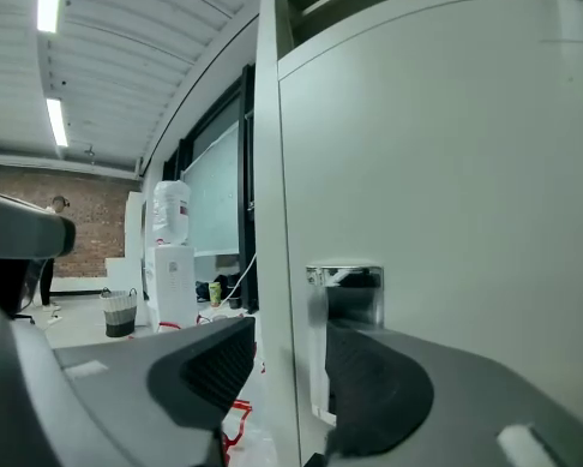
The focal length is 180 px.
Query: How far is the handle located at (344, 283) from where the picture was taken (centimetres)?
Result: 9.5cm
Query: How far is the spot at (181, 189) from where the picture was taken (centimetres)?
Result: 119.2cm
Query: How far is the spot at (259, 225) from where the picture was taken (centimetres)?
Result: 12.5cm
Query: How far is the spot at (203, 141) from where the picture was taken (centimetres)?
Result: 222.2cm
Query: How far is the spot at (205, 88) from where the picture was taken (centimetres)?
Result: 162.6cm
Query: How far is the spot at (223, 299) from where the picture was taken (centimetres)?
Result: 128.6cm
